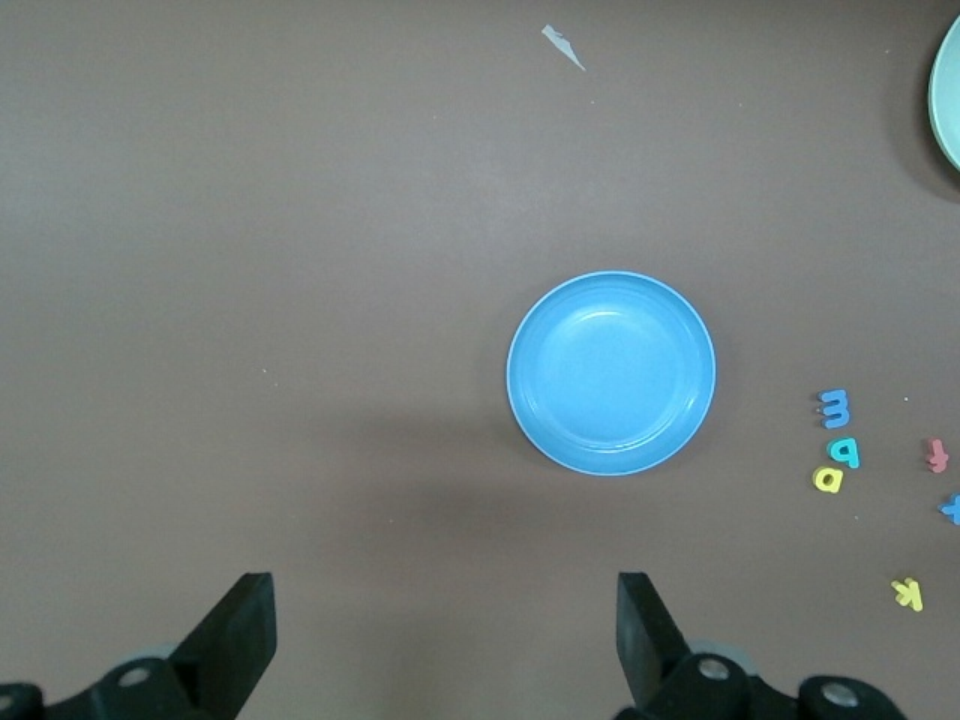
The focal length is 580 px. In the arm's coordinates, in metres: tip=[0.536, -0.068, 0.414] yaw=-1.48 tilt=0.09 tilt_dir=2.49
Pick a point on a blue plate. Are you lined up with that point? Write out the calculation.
Blue plate: pixel (612, 372)
Going straight down, the gripper lands at: (500, 363)
Error right in the image ≈ 0.109 m
Error up in the image ≈ -0.010 m
Image right, in the arm's axes = (cos(yaw), sin(yaw)) = (cos(-1.48), sin(-1.48)) = (0.091, -0.996)
Image up, in the arm's axes = (-sin(yaw), cos(yaw)) = (0.996, 0.091)
Move = error right × image right + error up × image up = 0.109 × (0.091, -0.996) + (-0.010) × (0.996, 0.091) = (0.000, -0.109) m
Target = tip + move = (0.536, -0.068) + (0.000, -0.109) = (0.536, -0.177) m
Distance to move = √(0.000² + (-0.109)²) = 0.109 m
Lined up (within 0.02 m)? 0.109 ≥ 0.02, so no
